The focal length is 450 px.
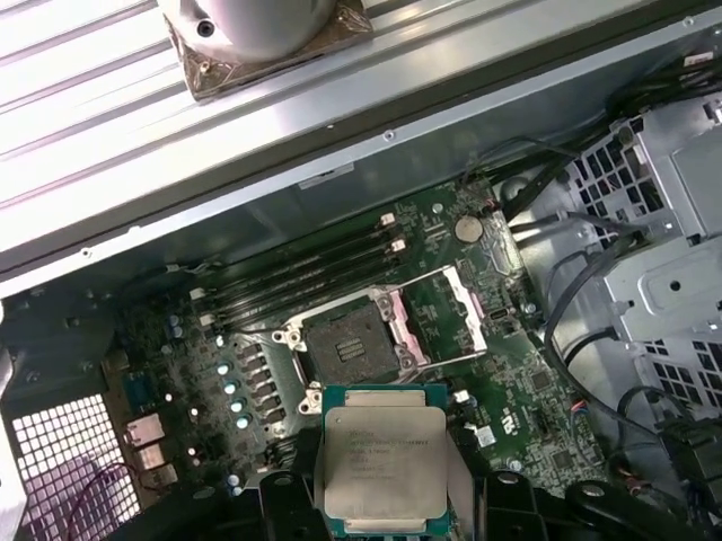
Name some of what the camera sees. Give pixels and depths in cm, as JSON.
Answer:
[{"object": "cpu cover", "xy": [442, 319], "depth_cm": 33.1}]

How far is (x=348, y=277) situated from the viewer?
33.3 cm

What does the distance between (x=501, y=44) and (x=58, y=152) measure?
377 millimetres

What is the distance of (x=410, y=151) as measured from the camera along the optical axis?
23.2cm

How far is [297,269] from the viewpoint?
33.4 cm

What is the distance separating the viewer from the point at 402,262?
0.325 metres

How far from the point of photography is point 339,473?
0.507 ft

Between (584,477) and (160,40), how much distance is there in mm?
485

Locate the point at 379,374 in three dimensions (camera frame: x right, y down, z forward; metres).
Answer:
(0.016, 0.072, 0.326)

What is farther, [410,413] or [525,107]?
[525,107]

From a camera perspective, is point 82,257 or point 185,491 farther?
point 82,257

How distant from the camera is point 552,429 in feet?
1.063

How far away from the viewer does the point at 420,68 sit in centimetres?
36.5

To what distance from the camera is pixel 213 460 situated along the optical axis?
1.062ft

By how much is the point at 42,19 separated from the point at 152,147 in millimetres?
147

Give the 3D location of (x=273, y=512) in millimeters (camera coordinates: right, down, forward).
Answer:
(-19, 53, 99)

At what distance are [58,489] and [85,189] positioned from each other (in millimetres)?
237

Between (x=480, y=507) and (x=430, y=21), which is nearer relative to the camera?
(x=480, y=507)
